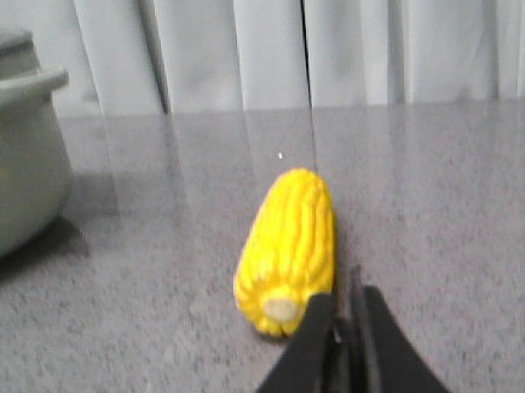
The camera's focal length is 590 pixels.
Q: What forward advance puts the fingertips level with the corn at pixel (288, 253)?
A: Roughly 0.172m.
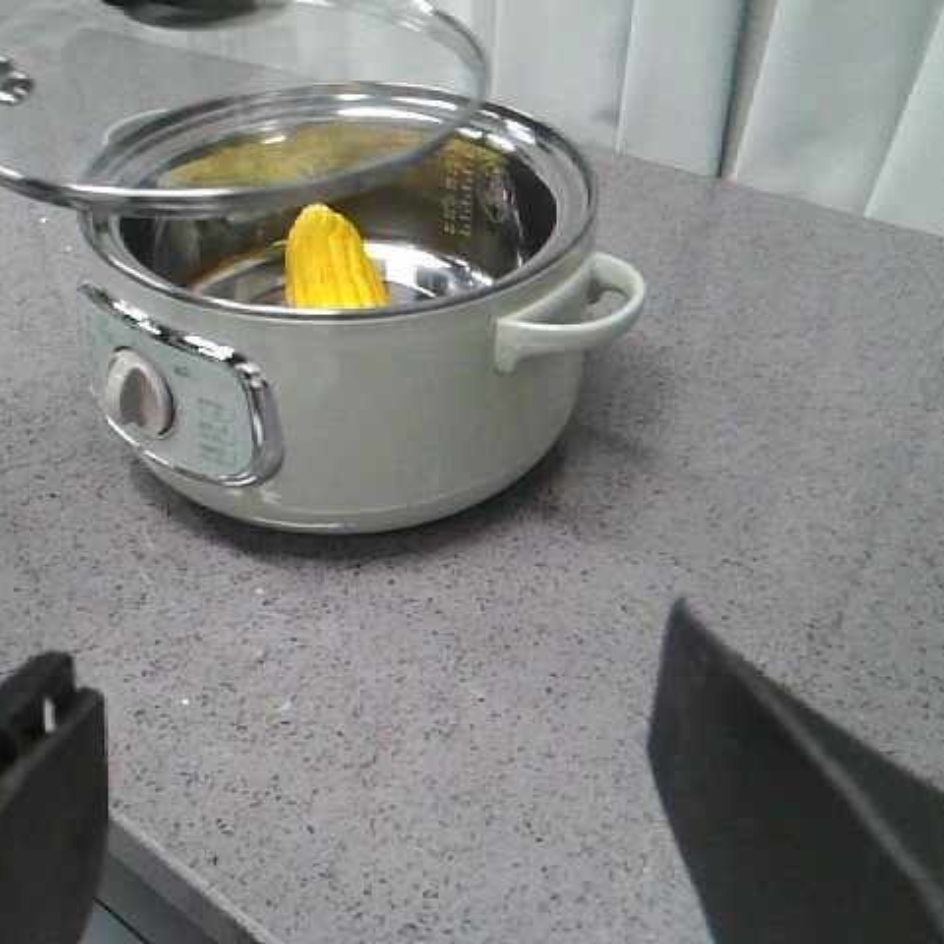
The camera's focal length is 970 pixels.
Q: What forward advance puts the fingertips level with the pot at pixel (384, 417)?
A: Roughly 0.275m.
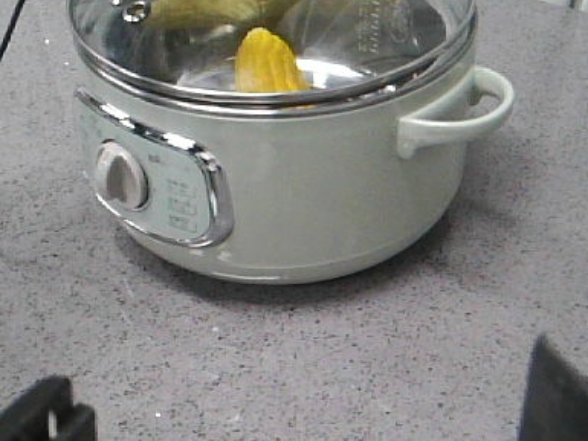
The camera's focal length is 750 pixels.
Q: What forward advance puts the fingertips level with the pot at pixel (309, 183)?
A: Roughly 0.271m.
